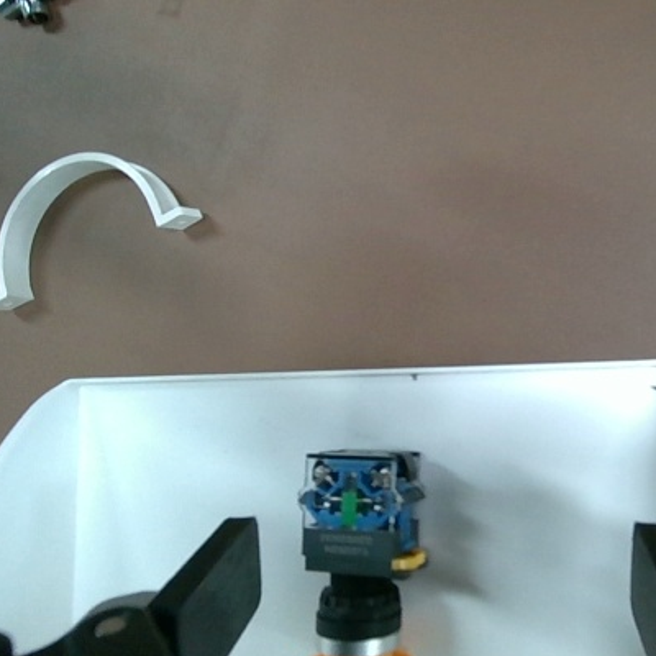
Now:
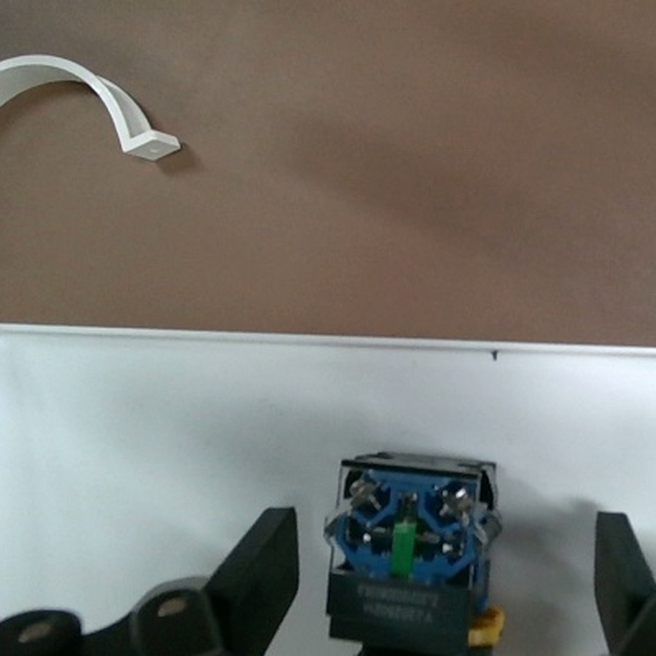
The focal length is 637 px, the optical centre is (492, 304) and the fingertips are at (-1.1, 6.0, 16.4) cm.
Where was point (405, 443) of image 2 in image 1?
[359, 440]
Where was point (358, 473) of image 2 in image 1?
[319, 462]
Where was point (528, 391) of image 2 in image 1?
[439, 400]
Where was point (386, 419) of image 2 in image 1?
[345, 425]
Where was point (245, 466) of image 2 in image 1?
[252, 466]
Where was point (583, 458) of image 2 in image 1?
[478, 443]
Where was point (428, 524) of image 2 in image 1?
[364, 492]
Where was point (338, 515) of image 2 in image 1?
[307, 490]
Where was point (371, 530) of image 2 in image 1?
[329, 499]
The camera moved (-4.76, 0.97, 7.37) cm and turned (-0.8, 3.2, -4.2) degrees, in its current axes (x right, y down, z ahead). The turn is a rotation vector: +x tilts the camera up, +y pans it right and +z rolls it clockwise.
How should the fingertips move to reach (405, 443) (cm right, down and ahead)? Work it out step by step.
Same point in image 1: (359, 440)
Lens distortion: small
Without the rotation = (359, 440) rotated by (0.8, -3.2, 4.2) degrees = (312, 421)
Disparity in x = 312 - 405 = -93 px
Pixels from centre = 312 - 492 = -180 px
Depth = (focal length * move right - pixels from centre * move ahead) / disparity = (637 * (-4.76) - (-180) * 7.37) / (-93) = (-3032.12 - (-1326.6)) / (-93) = -1705.52 / (-93) = 18.3 cm
Right of the camera = (x - centre x) * depth / focal length = (405 - 492) * 18.3 / 637 = -2.5 cm
Down from the camera = (y - centre y) * depth / focal length = (443 - 304) * 18.3 / 637 = 4.0 cm
From the fingertips = (right, down, depth) - fingertips = (-2.5, 4.0, 18.3) - (-1.1, 6.0, 16.4) = (-1.4, -2.0, 1.9) cm
Between the fingers? no
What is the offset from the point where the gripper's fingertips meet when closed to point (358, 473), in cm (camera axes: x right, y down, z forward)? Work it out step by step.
Same point in image 1: (319, 462)
Lens distortion: small
Without the rotation = (319, 462) rotated by (0.8, -3.2, 4.2) degrees = (270, 441)
Disparity in x = 270 - 358 = -88 px
Pixels from centre = 270 - 492 = -222 px
Depth = (focal length * move right - pixels from centre * move ahead) / disparity = (637 * (-4.76) - (-222) * 7.37) / (-88) = (-3032.12 - (-1636.14)) / (-88) = -1395.98 / (-88) = 15.9 cm
Right of the camera = (x - centre x) * depth / focal length = (358 - 492) * 15.9 / 637 = -3.3 cm
Down from the camera = (y - centre y) * depth / focal length = (473 - 304) * 15.9 / 637 = 4.2 cm
From the fingertips = (right, down, depth) - fingertips = (-3.3, 4.2, 15.9) - (-1.1, 6.0, 16.4) = (-2.2, -1.8, -0.5) cm
Between the fingers? no
